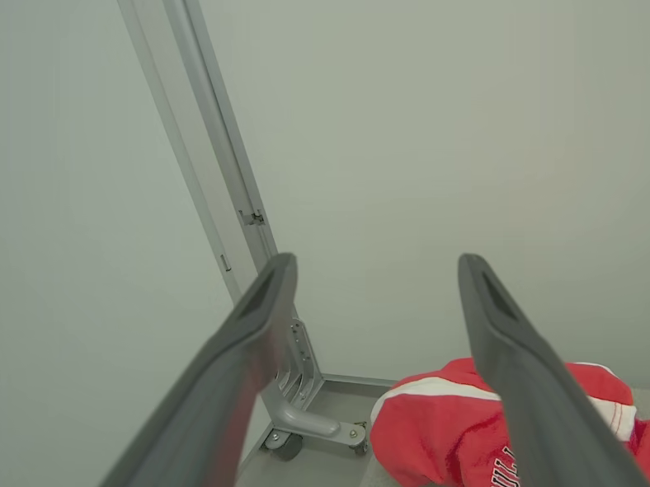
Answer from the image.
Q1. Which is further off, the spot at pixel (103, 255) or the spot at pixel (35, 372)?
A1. the spot at pixel (103, 255)

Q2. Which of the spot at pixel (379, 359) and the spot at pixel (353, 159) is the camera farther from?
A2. the spot at pixel (379, 359)

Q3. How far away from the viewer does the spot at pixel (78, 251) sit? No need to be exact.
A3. approximately 19 inches

